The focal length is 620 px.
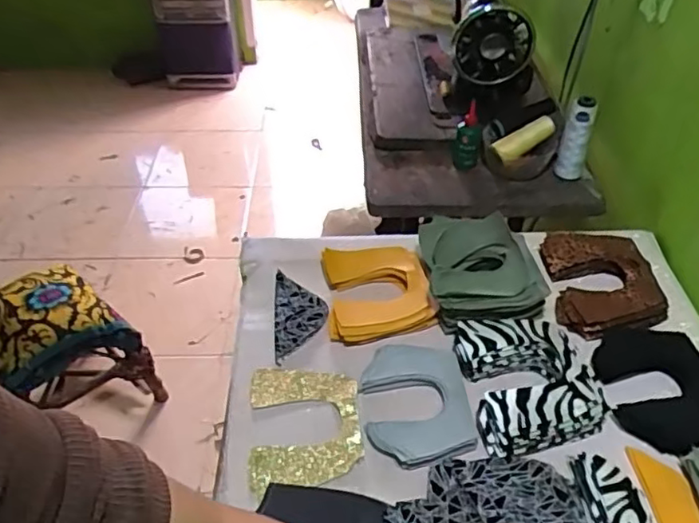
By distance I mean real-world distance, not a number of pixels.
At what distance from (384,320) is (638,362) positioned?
0.308 m

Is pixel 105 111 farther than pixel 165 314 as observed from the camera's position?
Yes

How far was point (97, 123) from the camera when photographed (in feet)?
8.594

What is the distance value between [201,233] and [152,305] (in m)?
0.378

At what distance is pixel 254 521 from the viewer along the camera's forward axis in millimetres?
371

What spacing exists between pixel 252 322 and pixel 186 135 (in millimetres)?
1927

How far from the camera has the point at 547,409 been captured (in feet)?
2.139

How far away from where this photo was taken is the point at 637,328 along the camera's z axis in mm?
771

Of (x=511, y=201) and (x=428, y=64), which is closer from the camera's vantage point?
(x=511, y=201)

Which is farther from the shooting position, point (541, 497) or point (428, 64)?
point (428, 64)

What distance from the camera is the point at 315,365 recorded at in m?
0.770

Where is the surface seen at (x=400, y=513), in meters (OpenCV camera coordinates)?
(0.049, 0.244, 0.597)

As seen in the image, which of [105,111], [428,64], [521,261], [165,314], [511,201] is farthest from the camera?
[105,111]

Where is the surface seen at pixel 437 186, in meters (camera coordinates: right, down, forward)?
(0.150, -0.128, 1.050)

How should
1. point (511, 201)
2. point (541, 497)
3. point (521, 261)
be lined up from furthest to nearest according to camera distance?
point (511, 201), point (521, 261), point (541, 497)

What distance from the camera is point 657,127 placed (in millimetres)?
902

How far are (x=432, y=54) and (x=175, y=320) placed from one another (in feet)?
3.268

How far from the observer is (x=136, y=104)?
2700 millimetres

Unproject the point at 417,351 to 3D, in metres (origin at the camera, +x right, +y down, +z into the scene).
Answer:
(0.082, 0.109, 0.746)

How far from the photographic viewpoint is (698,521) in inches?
23.58

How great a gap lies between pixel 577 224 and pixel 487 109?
238 millimetres

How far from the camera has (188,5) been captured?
2.471 metres

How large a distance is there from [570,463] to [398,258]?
0.338 m
